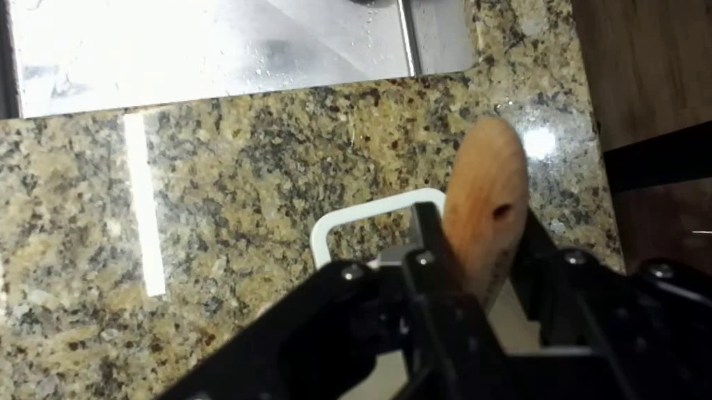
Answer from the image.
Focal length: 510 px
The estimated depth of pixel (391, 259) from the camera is 14 cm.
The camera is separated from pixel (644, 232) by 137 cm.
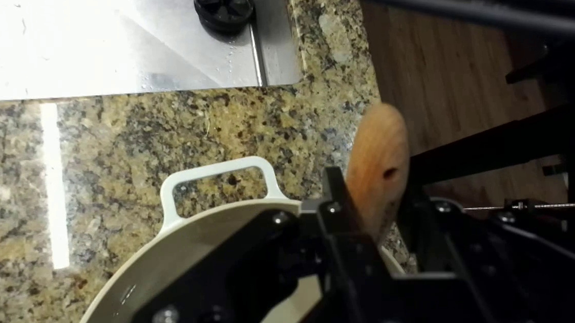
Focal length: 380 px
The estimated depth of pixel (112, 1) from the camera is 53 cm.
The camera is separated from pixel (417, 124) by 150 cm.
